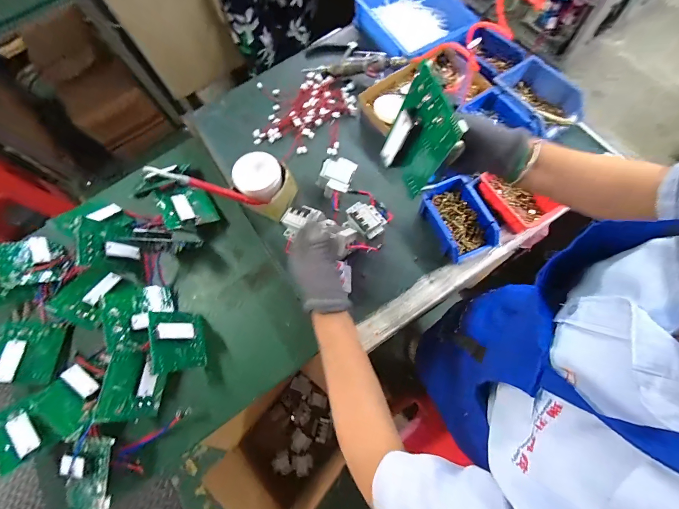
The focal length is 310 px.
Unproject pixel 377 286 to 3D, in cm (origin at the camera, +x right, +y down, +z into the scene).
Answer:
(7.8, 6.6, 64.0)

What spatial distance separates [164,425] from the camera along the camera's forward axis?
64.5 cm

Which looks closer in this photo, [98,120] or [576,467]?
[576,467]

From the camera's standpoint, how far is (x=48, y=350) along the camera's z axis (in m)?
0.69

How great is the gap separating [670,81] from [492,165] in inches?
30.91

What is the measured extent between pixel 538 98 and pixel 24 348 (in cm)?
129.7

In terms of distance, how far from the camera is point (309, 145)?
2.542 ft

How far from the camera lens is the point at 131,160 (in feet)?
5.67

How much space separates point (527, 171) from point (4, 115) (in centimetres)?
199.8

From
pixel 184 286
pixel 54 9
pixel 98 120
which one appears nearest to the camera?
pixel 184 286

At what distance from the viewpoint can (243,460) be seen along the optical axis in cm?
104.4

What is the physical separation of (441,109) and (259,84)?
0.66m

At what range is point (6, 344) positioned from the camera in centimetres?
66.2

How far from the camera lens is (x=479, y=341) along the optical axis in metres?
0.51

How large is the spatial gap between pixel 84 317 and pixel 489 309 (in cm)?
85.1

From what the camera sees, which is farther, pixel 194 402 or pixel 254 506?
pixel 254 506

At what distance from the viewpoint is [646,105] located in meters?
0.76

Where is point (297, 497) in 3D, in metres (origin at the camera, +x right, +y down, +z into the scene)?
(-0.143, 0.819, 1.040)

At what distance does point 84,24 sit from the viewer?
1359 millimetres

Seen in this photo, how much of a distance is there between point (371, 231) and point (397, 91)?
38.0 centimetres

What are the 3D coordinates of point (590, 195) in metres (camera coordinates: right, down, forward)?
(0.307, -0.073, 0.378)

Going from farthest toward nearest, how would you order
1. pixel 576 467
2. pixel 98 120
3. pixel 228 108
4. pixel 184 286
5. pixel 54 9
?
pixel 98 120 → pixel 54 9 → pixel 228 108 → pixel 184 286 → pixel 576 467

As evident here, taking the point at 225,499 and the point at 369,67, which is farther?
the point at 225,499
